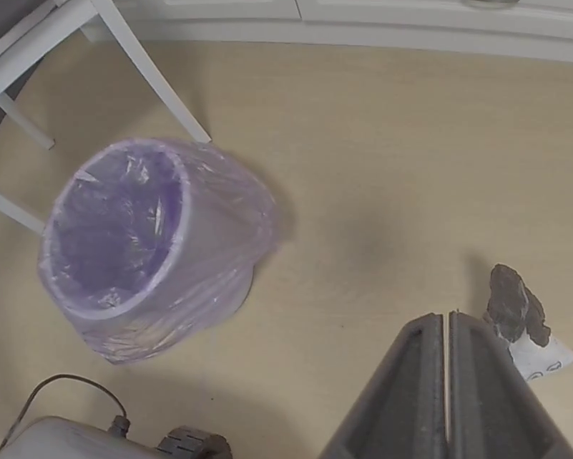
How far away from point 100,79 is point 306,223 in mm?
785

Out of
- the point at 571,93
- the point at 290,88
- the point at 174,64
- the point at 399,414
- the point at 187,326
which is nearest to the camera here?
the point at 399,414

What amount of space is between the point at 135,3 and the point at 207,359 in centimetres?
82.9

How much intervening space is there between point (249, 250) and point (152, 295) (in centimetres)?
13.2

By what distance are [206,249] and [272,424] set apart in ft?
0.964

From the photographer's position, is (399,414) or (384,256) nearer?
(399,414)

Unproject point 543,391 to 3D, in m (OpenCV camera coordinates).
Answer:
(0.332, 0.254, 0.439)

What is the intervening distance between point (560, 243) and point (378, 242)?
0.976ft

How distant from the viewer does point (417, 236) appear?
0.580 m

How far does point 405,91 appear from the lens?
682 millimetres

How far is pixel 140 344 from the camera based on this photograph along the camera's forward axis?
466 millimetres

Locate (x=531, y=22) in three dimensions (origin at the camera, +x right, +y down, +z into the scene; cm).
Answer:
(44.2, -38.2, 51.5)

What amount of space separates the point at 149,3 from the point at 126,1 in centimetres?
7.7

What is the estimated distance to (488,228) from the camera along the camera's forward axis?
539 millimetres

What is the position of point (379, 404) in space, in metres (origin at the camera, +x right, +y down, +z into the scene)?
(0.015, 0.034, 0.070)

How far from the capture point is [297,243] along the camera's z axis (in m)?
0.650

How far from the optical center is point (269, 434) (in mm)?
563

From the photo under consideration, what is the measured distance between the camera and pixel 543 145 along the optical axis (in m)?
0.544

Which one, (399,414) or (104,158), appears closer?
(399,414)

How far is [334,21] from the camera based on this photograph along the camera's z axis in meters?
0.713

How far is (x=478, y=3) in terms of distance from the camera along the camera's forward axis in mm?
528

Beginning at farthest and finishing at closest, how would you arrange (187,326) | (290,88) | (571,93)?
(290,88)
(571,93)
(187,326)

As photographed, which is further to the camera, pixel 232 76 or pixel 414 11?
pixel 232 76
